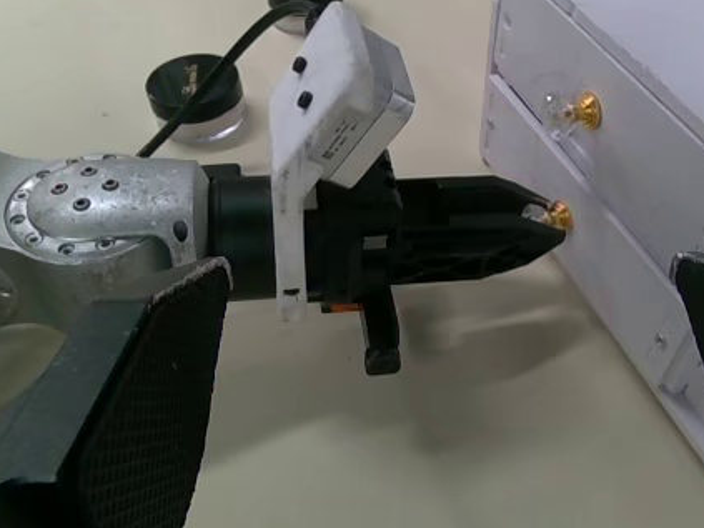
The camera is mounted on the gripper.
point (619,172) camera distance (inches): 9.1
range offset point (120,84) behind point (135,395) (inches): 13.7
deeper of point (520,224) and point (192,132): point (192,132)
